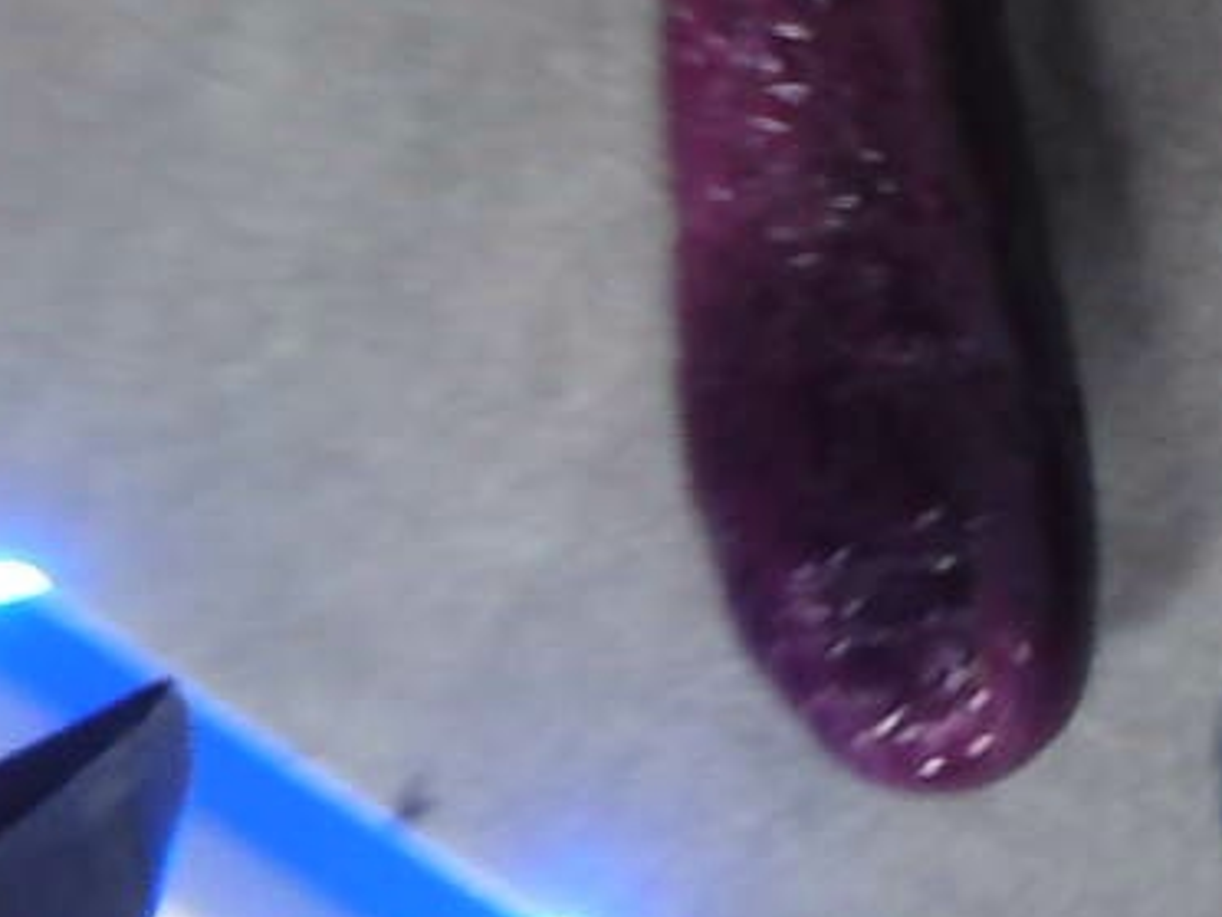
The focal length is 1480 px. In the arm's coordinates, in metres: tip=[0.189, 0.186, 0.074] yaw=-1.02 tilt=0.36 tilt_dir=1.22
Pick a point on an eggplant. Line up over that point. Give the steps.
Eggplant: at (859, 274)
Spot straight below the gripper: (770, 655)
Offset right in the image ≈ 0.008 m
Offset up in the image ≈ 0.041 m
Image right, in the arm's axes = (cos(yaw), sin(yaw)) = (cos(-1.02), sin(-1.02)) = (0.523, -0.852)
Image up, in the arm's axes = (-sin(yaw), cos(yaw)) = (0.852, 0.523)
Move = offset right * image right + offset up * image up = 0.008 * (0.523, -0.852) + 0.041 * (0.852, 0.523) = (0.039, 0.015) m
New position = tip + move = (0.189, 0.186) + (0.039, 0.015) = (0.228, 0.201) m
Length of the move = sqrt(0.039^2 + 0.015^2) = 0.042 m
Lined up already (within 0.02 m)? 0.042 >= 0.02, so no
